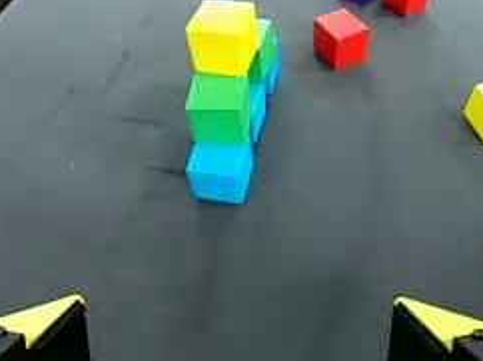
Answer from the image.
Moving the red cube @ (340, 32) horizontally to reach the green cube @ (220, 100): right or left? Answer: left
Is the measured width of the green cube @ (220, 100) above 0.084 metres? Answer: nope
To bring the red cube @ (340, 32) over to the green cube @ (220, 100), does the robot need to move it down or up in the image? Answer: down
